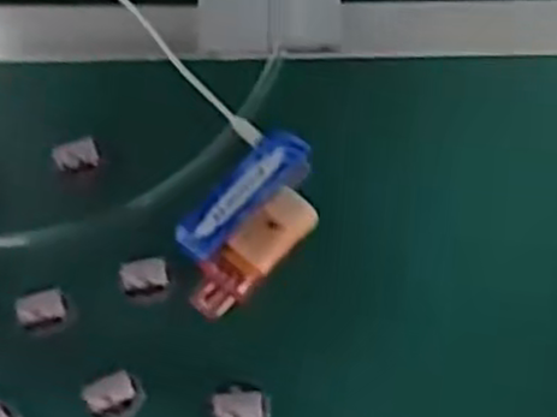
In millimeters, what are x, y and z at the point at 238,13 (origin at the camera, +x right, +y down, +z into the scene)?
(-22, -109, 493)

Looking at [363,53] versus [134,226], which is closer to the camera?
[134,226]

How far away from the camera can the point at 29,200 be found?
489mm

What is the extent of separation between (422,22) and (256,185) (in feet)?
0.529

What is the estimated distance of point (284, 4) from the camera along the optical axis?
0.494 meters

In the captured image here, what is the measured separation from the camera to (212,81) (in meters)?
0.457

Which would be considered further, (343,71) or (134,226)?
(343,71)

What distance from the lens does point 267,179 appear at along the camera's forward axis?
1.408 ft

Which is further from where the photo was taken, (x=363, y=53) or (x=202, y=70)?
(x=363, y=53)

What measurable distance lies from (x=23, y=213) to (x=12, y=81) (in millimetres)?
75

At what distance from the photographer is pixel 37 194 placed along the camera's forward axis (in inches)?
19.36

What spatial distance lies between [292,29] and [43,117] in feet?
0.486

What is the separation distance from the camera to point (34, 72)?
49.6cm

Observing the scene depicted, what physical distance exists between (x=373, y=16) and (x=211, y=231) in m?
0.170

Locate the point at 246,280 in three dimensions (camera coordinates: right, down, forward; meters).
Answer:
(-0.015, 0.034, 0.416)

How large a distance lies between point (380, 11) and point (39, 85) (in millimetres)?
199

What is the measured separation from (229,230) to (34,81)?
157 millimetres

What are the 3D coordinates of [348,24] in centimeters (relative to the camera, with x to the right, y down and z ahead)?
(4.0, -10.4, 49.7)

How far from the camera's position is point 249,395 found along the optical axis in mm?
397

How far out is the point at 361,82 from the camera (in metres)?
0.508

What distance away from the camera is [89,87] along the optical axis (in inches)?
19.97
